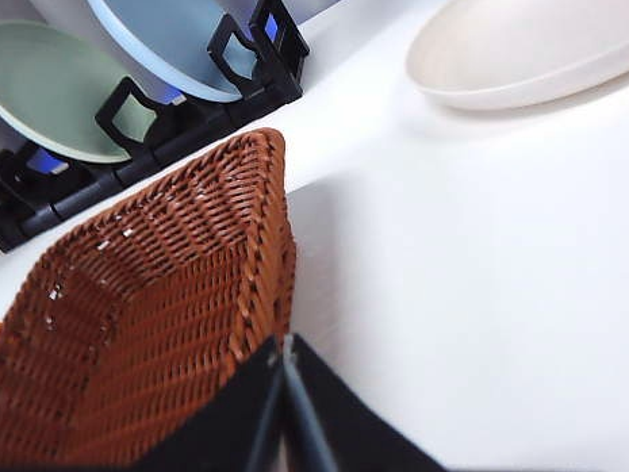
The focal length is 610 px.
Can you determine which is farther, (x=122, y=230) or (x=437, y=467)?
(x=122, y=230)

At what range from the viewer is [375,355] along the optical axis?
28.1 centimetres

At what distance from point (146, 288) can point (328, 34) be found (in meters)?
0.39

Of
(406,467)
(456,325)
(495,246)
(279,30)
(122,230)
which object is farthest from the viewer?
(279,30)

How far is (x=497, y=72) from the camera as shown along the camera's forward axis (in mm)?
405

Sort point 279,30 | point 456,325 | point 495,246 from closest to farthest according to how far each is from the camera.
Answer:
point 456,325, point 495,246, point 279,30

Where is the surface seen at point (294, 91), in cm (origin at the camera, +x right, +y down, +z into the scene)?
(-1.9, -13.7, 57.6)

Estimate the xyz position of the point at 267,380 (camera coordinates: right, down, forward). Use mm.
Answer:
(-8, 25, 106)

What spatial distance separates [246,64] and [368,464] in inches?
23.22

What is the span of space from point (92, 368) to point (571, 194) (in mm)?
291

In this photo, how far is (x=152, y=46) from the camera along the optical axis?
0.53 m

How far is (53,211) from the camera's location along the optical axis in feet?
2.22

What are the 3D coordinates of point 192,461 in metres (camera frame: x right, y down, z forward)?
(-0.016, 0.030, 0.080)

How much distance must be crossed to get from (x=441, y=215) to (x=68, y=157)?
0.48 metres

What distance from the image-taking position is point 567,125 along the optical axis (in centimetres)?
33.2

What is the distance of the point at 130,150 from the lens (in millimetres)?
634

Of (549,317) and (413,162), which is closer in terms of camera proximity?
(549,317)

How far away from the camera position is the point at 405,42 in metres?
0.54

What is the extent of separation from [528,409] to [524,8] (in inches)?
12.89

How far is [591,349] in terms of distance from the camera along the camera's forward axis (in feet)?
0.75

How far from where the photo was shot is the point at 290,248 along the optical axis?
0.36 meters

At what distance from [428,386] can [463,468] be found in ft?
0.13
